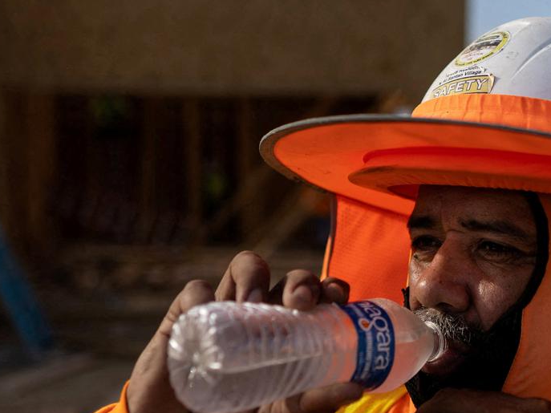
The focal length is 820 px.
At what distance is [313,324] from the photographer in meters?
1.38

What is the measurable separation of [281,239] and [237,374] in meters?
11.7

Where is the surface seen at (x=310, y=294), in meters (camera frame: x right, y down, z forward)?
(0.06, 0.15, 1.36)

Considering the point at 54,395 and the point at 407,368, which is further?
the point at 54,395

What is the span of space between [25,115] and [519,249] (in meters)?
13.0

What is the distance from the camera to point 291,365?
138 cm

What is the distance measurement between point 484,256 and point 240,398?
54 cm

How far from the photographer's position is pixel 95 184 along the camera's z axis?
1611 cm

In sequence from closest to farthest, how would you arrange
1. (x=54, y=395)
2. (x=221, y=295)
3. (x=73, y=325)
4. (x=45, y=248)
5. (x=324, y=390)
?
1. (x=324, y=390)
2. (x=221, y=295)
3. (x=54, y=395)
4. (x=73, y=325)
5. (x=45, y=248)

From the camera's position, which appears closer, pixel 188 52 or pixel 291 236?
pixel 188 52

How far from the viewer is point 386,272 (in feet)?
6.96

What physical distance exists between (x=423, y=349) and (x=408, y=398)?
0.35 metres

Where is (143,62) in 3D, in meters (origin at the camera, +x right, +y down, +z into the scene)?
(-1.81, -2.01, 11.89)

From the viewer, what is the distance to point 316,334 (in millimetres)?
1384

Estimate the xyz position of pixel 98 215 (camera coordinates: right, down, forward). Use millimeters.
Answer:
(-3289, 176, 16040)

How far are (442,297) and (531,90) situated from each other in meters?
0.43

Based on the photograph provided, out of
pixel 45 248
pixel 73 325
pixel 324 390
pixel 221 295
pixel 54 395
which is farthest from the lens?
pixel 45 248

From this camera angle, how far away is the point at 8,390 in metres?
8.32

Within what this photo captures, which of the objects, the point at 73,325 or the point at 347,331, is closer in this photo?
the point at 347,331

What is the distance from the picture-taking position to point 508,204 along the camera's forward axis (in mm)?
1526

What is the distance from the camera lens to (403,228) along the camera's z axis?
217 cm

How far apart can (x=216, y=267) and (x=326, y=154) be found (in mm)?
10970

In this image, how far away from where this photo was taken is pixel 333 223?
216cm
